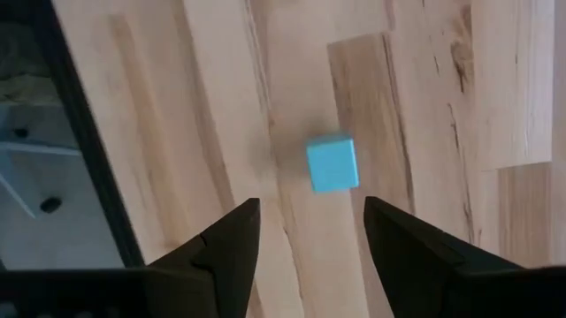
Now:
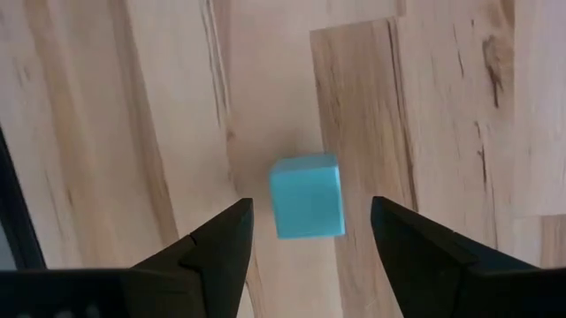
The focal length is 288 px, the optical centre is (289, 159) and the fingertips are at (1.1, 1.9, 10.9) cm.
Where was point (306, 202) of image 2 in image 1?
[331, 165]
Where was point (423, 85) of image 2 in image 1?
[410, 79]
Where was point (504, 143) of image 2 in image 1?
[470, 117]
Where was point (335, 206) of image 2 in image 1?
[351, 167]
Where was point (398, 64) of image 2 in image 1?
[391, 66]
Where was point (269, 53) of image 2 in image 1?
[297, 61]
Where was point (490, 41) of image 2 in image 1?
[456, 45]
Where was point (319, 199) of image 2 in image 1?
[339, 163]
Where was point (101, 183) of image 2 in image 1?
[174, 166]
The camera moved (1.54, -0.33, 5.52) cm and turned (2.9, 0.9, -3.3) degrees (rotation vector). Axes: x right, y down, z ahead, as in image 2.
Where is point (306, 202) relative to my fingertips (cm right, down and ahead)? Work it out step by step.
Same point in image 1: (331, 165)
Lens distortion: small
Without the rotation = (331, 165) rotated by (-2.9, -0.9, 3.3) degrees = (326, 182)
Shift in x = 326 - 306 = 20 px
Pixels from centre = 326 - 289 = 37 px
Depth = (focal length * move right - pixels from centre * move ahead) / shift = (288 * 1.54 - 37 * 5.52) / 20 = (443.52 - 204.24) / 20 = 239.28 / 20 = 12.0 cm
Right of the camera = (x - centre x) * depth / focal length = (306 - 289) * 12.0 / 288 = 0.7 cm
Down from the camera = (y - centre y) * depth / focal length = (202 - 159) * 12.0 / 288 = 1.8 cm
Offset = (right, down, depth) - fingertips = (0.7, 1.8, 12.0) - (1.1, 1.9, 10.9) = (-0.4, -0.1, 1.1) cm
Would closing now pinch that exact spot? maybe
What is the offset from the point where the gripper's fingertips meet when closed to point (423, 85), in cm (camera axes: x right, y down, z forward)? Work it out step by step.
Same point in image 1: (410, 79)
Lens distortion: small, but there's too little parallax to triangulate reliably
Estimated depth: about 13.0 cm
Right of the camera = (x - centre x) * depth / focal length = (423 - 289) * 13.0 / 288 = 6.0 cm
Down from the camera = (y - centre y) * depth / focal length = (85 - 159) * 13.0 / 288 = -3.3 cm
Offset = (right, down, depth) - fingertips = (6.0, -3.3, 13.0) - (1.1, 1.9, 10.9) = (4.9, -5.2, 2.1) cm
Would closing now pinch that exact spot? no
